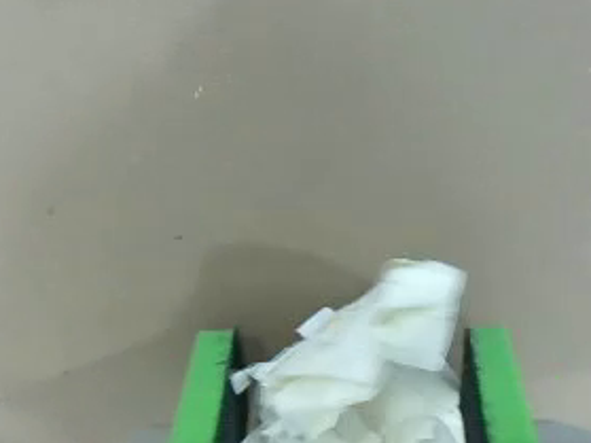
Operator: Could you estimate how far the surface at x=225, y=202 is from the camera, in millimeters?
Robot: 146 millimeters.
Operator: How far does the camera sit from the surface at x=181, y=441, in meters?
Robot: 0.112 meters.
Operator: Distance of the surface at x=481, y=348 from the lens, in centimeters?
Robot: 13.1 centimeters.
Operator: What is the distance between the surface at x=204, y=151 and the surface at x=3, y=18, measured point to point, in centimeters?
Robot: 4.6 centimeters.
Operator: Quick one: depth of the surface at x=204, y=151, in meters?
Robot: 0.143 meters.
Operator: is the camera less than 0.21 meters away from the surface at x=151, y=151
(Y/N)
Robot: Y.
